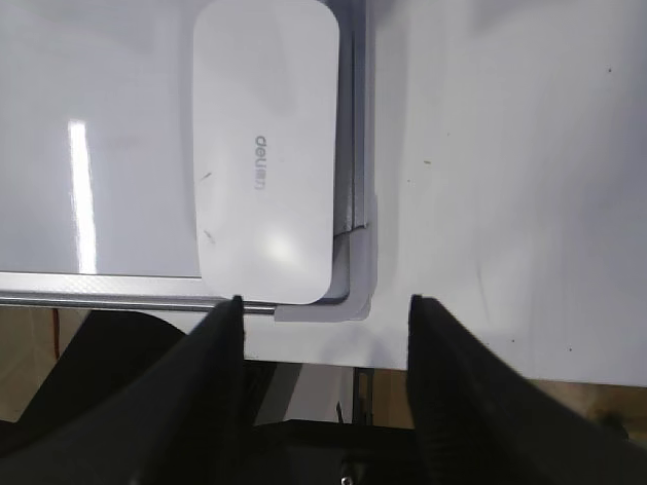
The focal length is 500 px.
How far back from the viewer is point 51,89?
249 mm

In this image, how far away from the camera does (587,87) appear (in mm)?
227

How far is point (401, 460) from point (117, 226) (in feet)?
0.649

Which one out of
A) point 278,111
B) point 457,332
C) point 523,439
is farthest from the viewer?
point 278,111

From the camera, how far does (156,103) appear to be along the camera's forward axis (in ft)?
0.801

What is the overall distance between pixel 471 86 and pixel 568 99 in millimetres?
43

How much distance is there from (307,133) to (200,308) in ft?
0.366

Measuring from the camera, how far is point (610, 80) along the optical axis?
22.5cm

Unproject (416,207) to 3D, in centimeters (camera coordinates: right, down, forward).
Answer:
(4.6, -1.8, 25.0)

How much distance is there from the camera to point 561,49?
0.224 m

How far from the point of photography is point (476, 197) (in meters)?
0.246

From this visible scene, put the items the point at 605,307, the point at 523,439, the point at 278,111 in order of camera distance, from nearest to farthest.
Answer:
the point at 523,439 → the point at 278,111 → the point at 605,307

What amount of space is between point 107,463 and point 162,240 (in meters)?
0.205

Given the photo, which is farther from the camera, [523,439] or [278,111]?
[278,111]

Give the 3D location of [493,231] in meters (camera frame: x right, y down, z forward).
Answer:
(0.084, -0.005, 0.249)

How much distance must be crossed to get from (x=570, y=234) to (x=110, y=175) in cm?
22.8

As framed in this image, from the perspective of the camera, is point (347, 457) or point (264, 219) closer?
point (264, 219)

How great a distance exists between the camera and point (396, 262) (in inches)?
10.21

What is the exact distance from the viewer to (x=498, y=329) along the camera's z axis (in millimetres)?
261

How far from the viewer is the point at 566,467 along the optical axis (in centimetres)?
6.3

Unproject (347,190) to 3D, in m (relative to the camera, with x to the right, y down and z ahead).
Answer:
(0.011, -0.025, 0.237)

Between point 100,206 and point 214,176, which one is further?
point 100,206
